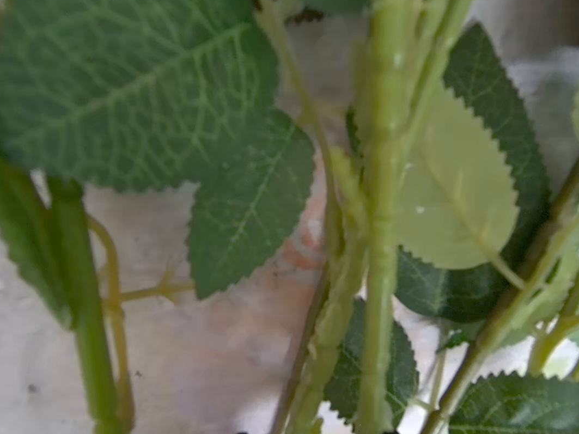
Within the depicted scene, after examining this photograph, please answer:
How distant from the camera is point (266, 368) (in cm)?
9.7

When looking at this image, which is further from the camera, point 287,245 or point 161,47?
point 287,245

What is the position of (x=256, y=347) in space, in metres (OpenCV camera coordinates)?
(-0.008, 0.032, 0.095)

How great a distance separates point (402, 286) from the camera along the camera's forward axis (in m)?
0.097

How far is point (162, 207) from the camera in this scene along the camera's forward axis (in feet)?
0.282

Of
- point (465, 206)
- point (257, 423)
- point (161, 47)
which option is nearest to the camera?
point (161, 47)

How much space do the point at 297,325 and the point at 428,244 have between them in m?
0.040

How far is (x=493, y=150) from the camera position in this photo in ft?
0.242

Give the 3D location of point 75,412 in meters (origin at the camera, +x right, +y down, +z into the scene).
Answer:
(-0.051, 0.044, 0.090)

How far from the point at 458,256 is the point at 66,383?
0.311ft

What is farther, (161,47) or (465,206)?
(465,206)

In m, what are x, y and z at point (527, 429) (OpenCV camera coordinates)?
(0.061, 0.051, 0.086)

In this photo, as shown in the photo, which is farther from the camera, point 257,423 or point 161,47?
point 257,423

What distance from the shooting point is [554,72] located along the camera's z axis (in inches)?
3.73

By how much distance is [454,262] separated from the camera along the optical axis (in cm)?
7.9

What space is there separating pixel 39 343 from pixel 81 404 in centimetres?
1.7

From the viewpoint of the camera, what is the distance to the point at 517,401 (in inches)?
3.46

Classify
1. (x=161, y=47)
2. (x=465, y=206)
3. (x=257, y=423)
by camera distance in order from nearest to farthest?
(x=161, y=47) < (x=465, y=206) < (x=257, y=423)

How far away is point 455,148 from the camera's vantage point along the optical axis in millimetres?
73

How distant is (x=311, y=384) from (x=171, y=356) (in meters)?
0.036

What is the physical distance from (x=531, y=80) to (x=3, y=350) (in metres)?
0.141

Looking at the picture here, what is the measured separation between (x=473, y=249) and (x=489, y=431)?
0.050 metres

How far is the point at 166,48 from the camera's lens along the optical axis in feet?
0.170
